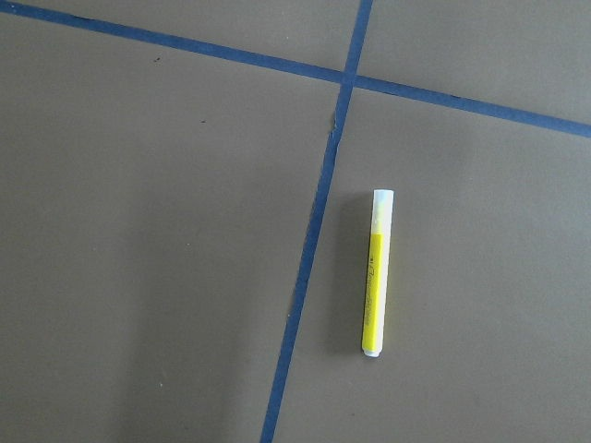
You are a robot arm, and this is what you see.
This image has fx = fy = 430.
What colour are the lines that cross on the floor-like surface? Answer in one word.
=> Blue
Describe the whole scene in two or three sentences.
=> A slim yellow pen or marker with a white end lies on a flat grey surface that looks tiled. Blue lines cross near the top of the view, and the pen rests to the right of the line running down the picture. A few small dark specks are scattered on the surface.
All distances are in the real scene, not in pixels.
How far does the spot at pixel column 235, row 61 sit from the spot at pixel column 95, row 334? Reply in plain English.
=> Somewhere around 256 mm.
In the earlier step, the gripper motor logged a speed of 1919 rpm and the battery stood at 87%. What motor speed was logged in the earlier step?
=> The gripper motor logged a speed of 1919 rpm.
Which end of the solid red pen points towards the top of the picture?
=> The pen isn't solid red; it is yellow, with its white end towards the top.
